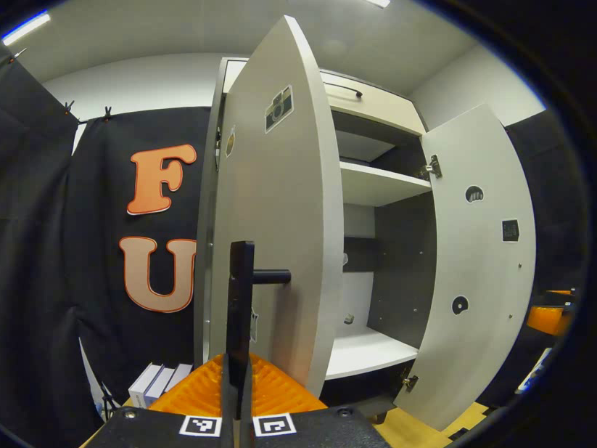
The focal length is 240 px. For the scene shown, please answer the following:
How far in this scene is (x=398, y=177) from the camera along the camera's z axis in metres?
0.249

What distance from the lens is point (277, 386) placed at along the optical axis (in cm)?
8.1

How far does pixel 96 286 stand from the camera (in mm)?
307

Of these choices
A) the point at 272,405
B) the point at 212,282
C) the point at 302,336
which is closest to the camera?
the point at 272,405

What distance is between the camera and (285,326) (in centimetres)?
11.4

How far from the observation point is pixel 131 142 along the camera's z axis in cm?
37.7

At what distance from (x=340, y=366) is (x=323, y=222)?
22.0 centimetres

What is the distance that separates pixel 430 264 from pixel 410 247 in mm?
52

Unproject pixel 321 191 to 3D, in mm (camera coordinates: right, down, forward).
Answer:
(11, -17, 105)

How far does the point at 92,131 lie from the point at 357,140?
571mm

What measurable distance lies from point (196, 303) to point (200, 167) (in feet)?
1.110

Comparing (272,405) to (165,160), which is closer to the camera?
(272,405)

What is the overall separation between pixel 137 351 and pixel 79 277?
0.215 metres

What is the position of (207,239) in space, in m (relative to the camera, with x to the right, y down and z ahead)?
(-0.072, 0.014, 0.172)

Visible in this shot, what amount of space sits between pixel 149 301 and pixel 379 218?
454 millimetres

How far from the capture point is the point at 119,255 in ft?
1.112

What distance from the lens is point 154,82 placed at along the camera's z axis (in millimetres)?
416

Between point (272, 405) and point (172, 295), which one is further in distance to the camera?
point (172, 295)

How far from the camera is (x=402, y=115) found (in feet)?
0.888

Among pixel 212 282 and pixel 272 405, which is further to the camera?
pixel 212 282

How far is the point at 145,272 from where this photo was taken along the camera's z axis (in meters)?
0.348

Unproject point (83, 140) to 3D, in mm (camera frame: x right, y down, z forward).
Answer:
(-470, -243, 327)

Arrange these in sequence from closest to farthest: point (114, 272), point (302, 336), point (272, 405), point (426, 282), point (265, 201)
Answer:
1. point (272, 405)
2. point (302, 336)
3. point (265, 201)
4. point (426, 282)
5. point (114, 272)
